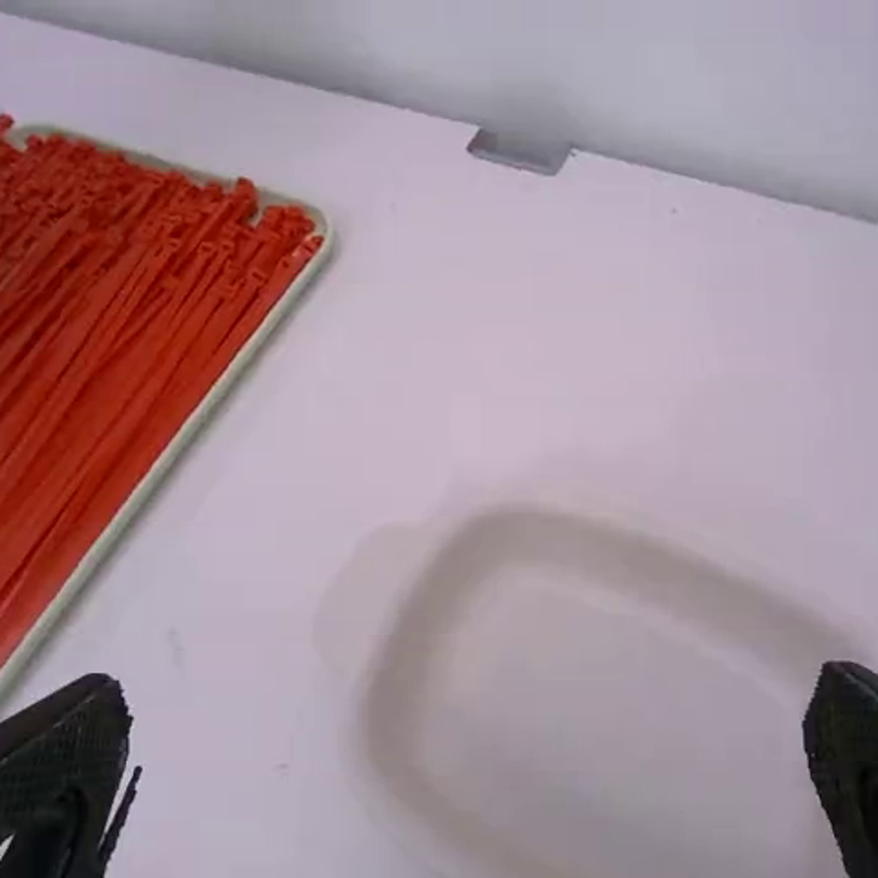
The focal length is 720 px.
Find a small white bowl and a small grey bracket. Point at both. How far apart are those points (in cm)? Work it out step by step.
Small white bowl: at (591, 695), depth: about 29.0 cm
Small grey bracket: at (518, 150), depth: about 47.7 cm
Difference in the image plane: about 29.9 cm
Depth difference = 47.7 - 29.0 = 18.7 cm
Total distance = sqrt(difference in the image plane^2 + depth difference^2) = sqrt(29.9^2 + 18.7^2) = 35.3 cm
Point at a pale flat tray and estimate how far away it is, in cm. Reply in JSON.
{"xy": [123, 520], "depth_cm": 33.2}
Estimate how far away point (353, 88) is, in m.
0.53
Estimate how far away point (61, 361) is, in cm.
37.5
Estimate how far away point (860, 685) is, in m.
0.08
